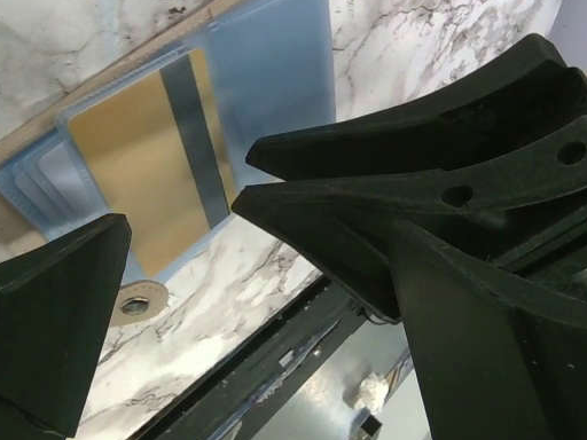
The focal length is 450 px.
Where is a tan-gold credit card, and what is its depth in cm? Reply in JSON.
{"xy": [150, 146], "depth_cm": 16.0}
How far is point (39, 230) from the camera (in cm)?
14.7
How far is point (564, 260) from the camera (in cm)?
13.9
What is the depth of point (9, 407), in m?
0.084
